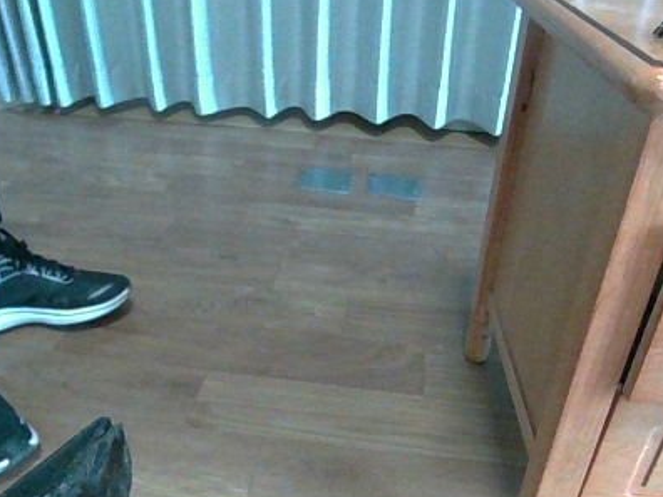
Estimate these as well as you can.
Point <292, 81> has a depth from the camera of 183.2 cm.
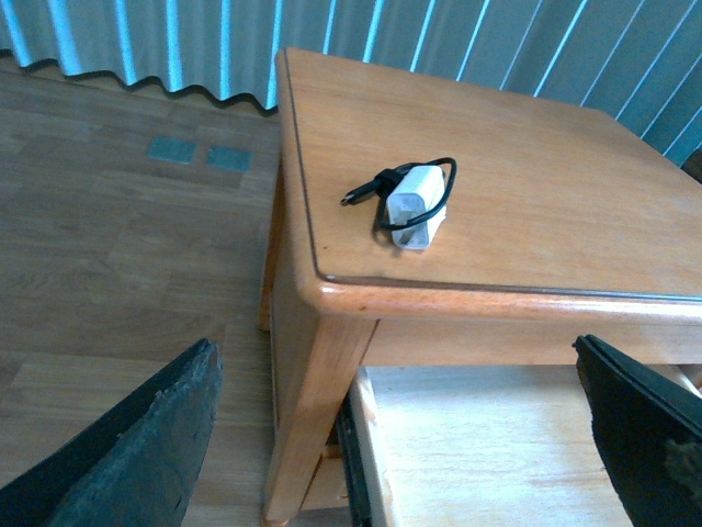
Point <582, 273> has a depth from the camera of 30.5 cm.
